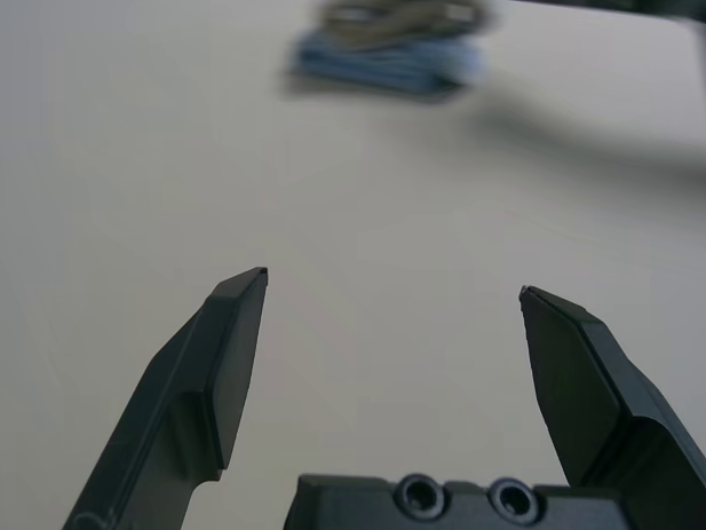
Seen from the camera, the spot at (250, 262) lies at a depth of 29.8 cm.
A straight line from the spot at (120, 126) to the spot at (585, 189) would be 39.3 cm long.
In the real scene, the spot at (302, 80) and the spot at (266, 232) are separated by 21.3 cm, point to point.
From where the picture was taken, the spot at (585, 189) is about 34.1 cm away.
Seen from the camera, the spot at (120, 126) lies at a depth of 40.2 cm.
Measured from the camera, the farther of the spot at (453, 342) and the spot at (266, 232) is the spot at (266, 232).
Looking at the spot at (517, 380) and the spot at (302, 80), the camera sits closer to the spot at (517, 380).
